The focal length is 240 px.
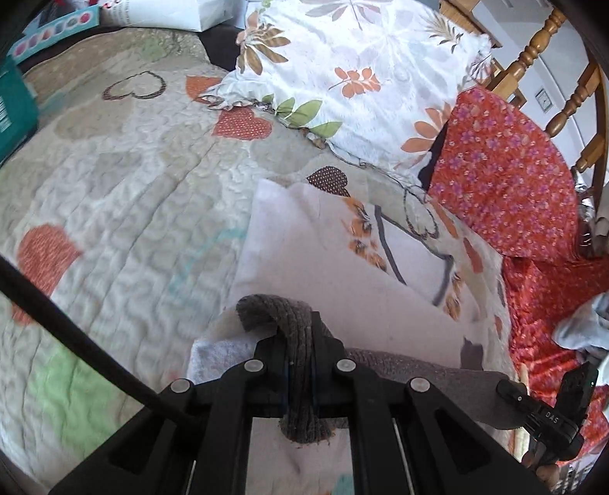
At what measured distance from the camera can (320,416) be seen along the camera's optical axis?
2.69 inches

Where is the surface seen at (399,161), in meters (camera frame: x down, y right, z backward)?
(-0.158, 0.173, -0.392)

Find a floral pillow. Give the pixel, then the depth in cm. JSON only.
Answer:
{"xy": [361, 74], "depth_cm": 30.1}

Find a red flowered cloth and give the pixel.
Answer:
(504,175)

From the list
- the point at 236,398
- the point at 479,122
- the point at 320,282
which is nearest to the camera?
the point at 236,398

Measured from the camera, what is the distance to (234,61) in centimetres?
36.6

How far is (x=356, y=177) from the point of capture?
362mm

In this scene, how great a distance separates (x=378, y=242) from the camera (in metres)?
0.305

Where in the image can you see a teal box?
(9, 109)

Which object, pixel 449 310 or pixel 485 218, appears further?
pixel 485 218

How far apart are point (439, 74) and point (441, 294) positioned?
0.367 metres

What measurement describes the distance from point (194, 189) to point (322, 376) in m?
0.217

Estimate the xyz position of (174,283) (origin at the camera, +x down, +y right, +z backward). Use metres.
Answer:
(0.029, -0.105, -0.171)

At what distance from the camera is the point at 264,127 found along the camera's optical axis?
1.055 feet

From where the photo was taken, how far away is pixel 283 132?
33.6 centimetres

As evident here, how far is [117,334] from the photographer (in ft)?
0.404

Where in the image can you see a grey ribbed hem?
(299, 318)

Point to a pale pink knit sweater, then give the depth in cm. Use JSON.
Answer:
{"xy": [326, 268], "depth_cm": 23.5}

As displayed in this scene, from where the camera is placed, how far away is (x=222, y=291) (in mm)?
189

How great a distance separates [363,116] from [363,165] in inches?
3.45

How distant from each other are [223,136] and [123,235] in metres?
0.184

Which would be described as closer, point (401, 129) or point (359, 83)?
point (359, 83)
